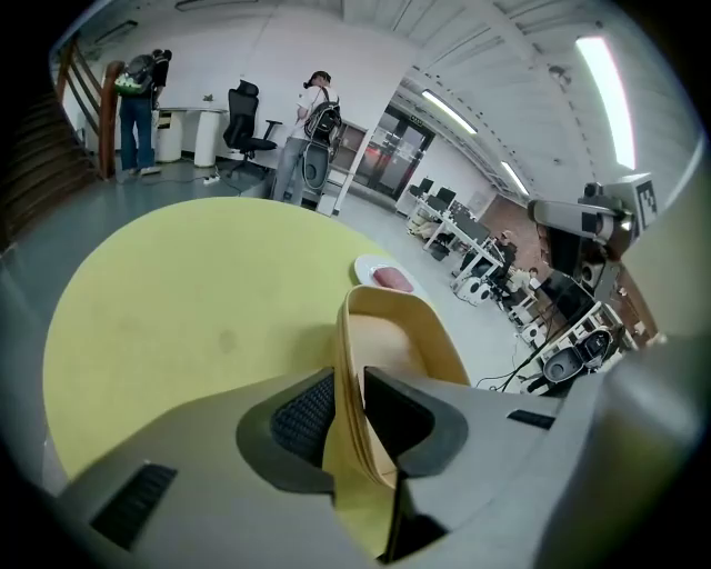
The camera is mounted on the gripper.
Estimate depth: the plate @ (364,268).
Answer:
Approximately 1.0 ft.
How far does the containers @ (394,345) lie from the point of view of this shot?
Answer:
Approximately 0.6 ft.
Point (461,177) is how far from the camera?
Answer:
Approximately 13.5 ft.
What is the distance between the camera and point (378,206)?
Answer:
Approximately 13.7 ft.
